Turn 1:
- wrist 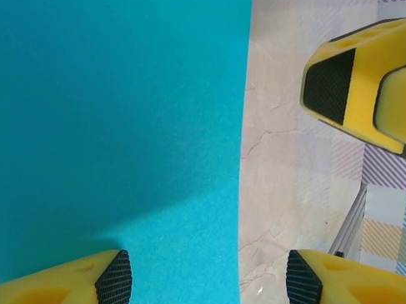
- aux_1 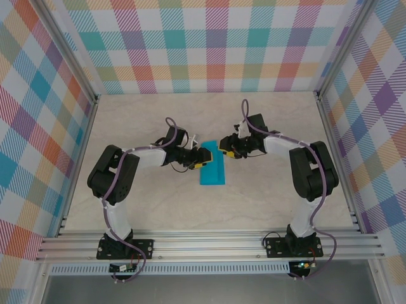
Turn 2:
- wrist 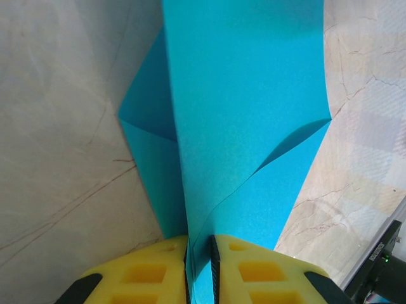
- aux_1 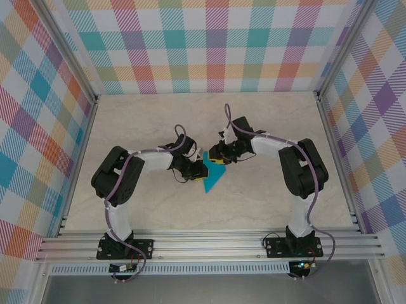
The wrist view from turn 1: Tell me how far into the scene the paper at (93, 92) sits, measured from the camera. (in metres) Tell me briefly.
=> It's about 0.110m away.
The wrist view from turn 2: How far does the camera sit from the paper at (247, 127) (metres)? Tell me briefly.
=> Roughly 0.093m.
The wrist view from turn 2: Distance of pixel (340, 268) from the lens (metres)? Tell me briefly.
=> I'd say 0.268m.
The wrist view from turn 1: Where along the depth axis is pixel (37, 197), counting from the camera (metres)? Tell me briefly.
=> Roughly 0.099m.
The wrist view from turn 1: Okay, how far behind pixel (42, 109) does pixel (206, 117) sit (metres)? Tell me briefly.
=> Pixel (206, 117) sits 0.069m further back.
